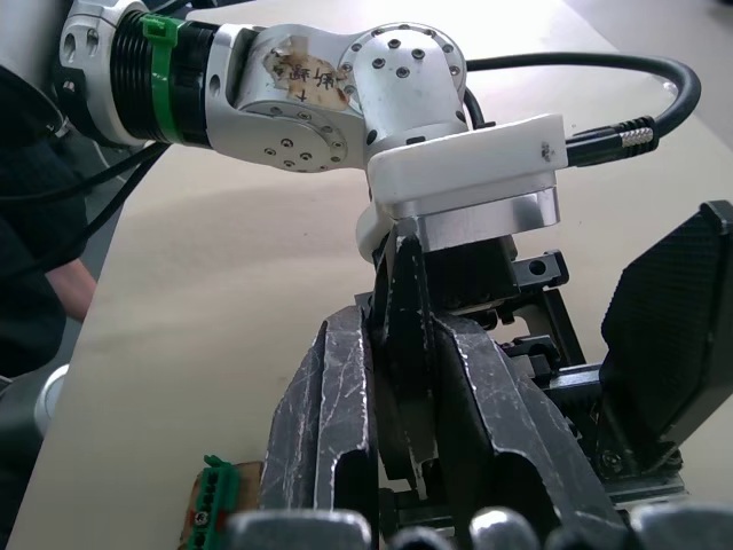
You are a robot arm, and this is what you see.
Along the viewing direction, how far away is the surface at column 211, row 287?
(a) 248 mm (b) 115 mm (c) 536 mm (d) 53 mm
(a)
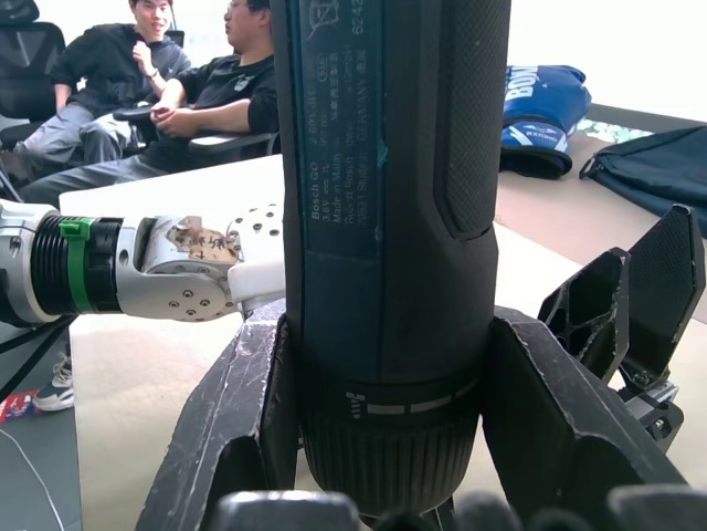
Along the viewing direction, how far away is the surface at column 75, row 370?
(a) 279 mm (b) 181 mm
(a)
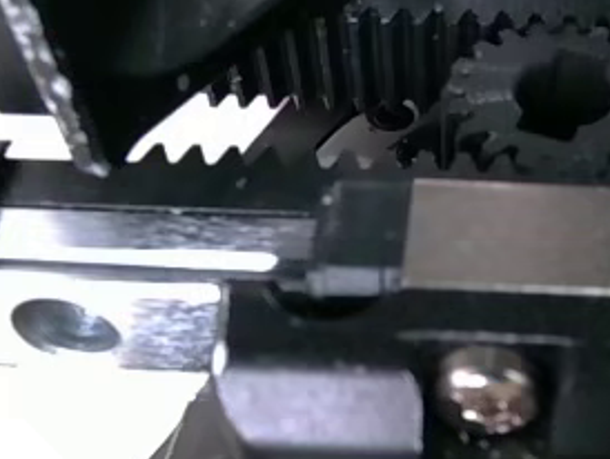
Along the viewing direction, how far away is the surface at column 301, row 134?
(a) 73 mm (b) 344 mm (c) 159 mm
(a)
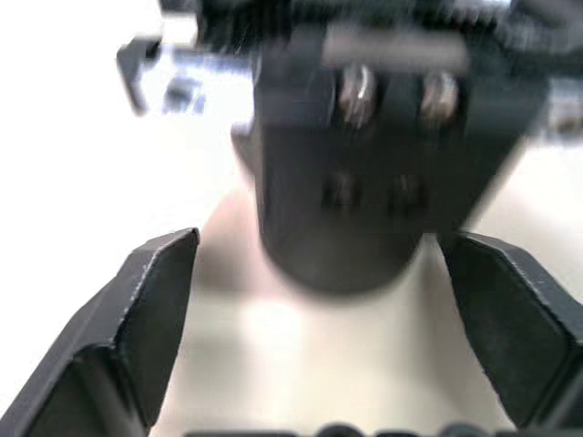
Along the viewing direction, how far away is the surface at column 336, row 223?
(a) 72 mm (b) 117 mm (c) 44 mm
(a)
